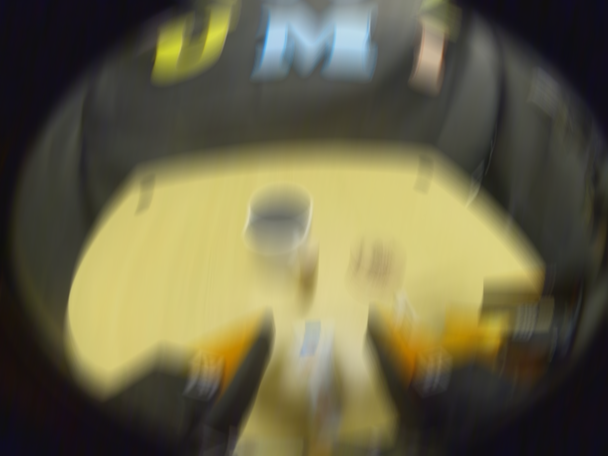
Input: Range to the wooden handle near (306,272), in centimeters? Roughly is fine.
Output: 20 centimetres
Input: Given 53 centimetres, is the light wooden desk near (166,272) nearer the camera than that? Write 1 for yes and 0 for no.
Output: 1
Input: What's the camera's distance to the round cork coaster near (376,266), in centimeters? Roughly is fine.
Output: 30 centimetres
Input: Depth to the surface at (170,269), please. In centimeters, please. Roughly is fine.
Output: 30 centimetres
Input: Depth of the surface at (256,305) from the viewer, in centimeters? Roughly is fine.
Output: 26 centimetres
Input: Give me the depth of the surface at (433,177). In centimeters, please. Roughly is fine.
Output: 57 centimetres
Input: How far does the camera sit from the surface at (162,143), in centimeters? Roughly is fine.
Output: 52 centimetres
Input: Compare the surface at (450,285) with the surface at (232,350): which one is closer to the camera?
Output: the surface at (232,350)
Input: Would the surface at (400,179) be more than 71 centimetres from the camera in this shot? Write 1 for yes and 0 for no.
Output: 0
